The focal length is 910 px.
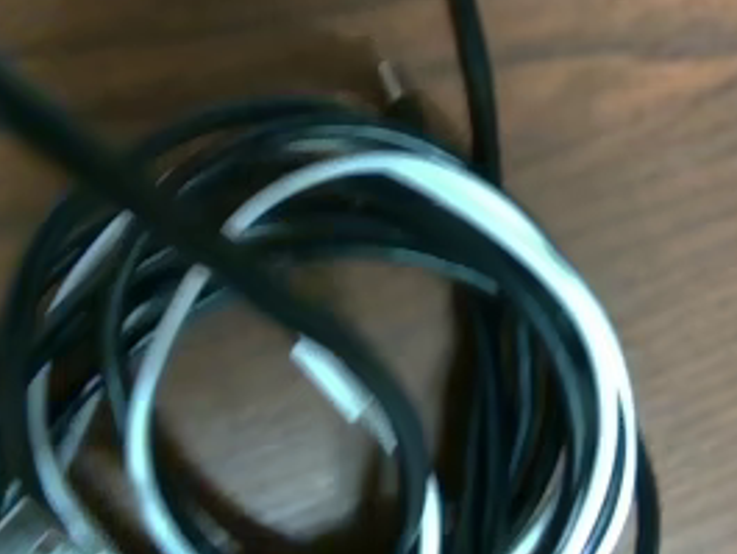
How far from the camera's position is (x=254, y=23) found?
0.170 meters

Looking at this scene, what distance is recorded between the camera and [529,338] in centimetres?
15.6

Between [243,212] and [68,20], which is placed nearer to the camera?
[243,212]

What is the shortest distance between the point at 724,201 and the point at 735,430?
0.046m

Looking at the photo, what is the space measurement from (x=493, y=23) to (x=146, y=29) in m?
0.065

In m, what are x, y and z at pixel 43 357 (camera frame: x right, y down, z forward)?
(-0.052, 0.013, 0.149)

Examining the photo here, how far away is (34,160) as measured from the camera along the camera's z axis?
0.540 ft

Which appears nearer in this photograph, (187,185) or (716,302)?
(187,185)

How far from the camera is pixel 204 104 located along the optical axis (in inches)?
6.62

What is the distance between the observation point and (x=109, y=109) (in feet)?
0.547

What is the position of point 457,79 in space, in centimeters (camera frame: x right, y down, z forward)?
(1.7, -3.8, 17.4)

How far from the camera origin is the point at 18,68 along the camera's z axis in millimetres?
165

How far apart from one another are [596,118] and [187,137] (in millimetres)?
78

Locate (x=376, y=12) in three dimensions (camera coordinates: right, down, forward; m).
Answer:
(0.002, -0.049, 0.173)

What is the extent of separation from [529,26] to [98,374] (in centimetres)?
10.3

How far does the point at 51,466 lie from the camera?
0.466 feet

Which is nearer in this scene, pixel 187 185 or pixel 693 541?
pixel 187 185

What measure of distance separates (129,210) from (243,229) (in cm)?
1.8

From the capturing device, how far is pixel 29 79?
16.5cm

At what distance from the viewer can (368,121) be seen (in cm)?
15.2

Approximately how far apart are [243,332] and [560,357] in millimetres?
58
